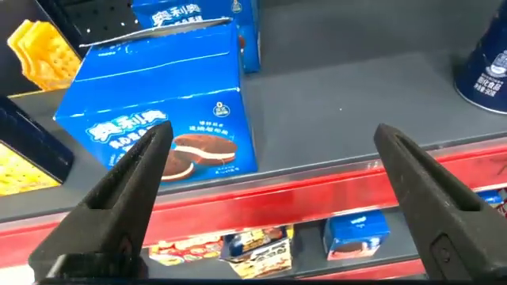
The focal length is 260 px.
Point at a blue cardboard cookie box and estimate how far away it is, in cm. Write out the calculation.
Pixel: (171, 103)
Edge pixels: (60, 125), (241, 97)
Span in pixels = √((241 − 60)² + (125 − 97)²) = 183 px
True span ≈ 10.7 cm
Distance = focal length × true span / span in pixels = 260 × 10.7 / 183 = 15.2 cm
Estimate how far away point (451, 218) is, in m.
0.074
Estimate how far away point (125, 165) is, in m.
0.091
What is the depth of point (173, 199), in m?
0.198
